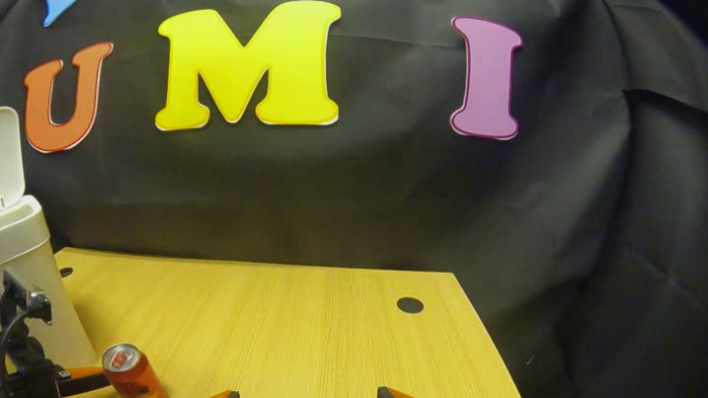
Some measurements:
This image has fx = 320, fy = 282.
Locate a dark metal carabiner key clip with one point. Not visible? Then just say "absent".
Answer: absent
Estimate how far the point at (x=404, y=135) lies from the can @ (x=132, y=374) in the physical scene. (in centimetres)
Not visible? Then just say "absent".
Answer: 60.0
